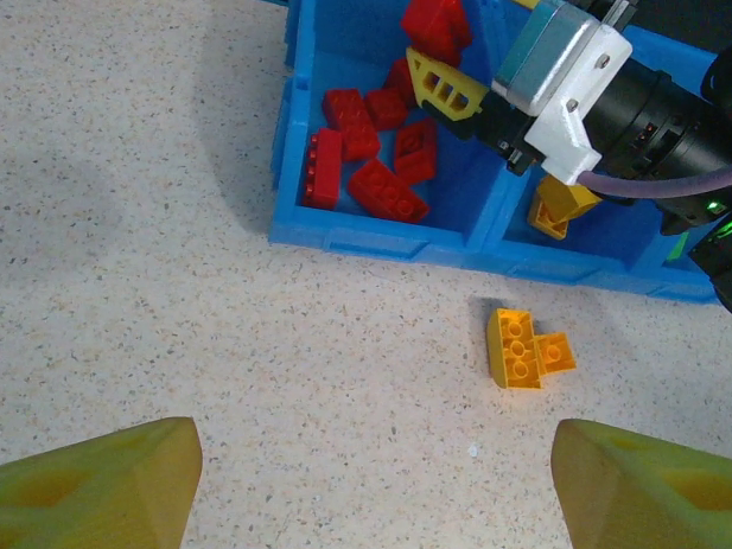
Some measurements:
Looking at the spot at (471,285) and the spot at (114,528), what sits nearer the lens is the spot at (114,528).
The distance from the camera to the spot at (439,312) comes out to 37.8 centimeters.
The distance from the camera to the spot at (99,71) comes out to 36.8 centimeters.
